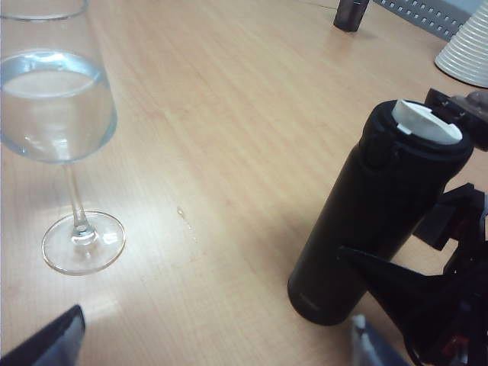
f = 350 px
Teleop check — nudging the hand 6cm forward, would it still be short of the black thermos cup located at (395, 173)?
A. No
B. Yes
B
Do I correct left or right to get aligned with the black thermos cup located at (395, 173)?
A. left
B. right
B
